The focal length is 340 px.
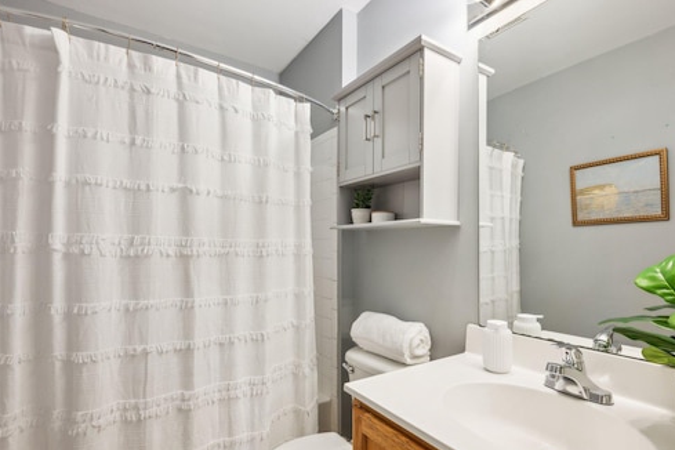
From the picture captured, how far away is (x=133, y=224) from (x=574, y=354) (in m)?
1.51

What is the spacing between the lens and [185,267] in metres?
1.36

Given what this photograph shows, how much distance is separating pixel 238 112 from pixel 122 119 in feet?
1.41

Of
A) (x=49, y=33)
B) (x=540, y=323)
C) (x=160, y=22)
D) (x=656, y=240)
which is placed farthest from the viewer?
(x=160, y=22)

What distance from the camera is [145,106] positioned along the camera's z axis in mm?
1346

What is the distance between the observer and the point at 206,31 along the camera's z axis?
2.17 metres

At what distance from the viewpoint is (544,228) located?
1.07 m

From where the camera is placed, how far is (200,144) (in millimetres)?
1419

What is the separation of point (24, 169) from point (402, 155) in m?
1.29

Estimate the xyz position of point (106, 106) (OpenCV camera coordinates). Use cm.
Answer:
(-82, -41, 129)

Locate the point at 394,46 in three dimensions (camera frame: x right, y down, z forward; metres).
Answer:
(0.28, -0.85, 1.71)

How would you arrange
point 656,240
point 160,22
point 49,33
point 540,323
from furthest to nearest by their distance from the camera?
1. point 160,22
2. point 49,33
3. point 540,323
4. point 656,240

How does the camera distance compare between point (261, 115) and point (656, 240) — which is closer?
point (656, 240)

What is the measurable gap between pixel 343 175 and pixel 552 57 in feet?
3.08

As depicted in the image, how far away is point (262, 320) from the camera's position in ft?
4.90

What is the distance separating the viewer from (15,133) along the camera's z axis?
1.18 meters

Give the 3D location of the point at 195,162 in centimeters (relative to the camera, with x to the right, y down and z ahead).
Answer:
(-56, -24, 140)

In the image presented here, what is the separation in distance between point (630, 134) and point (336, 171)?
1220 millimetres

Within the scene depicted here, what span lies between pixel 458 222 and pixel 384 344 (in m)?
0.58

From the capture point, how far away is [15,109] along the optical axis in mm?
1196

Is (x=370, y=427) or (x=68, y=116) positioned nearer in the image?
(x=370, y=427)

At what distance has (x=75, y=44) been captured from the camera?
1.27 metres

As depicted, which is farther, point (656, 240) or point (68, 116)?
point (68, 116)
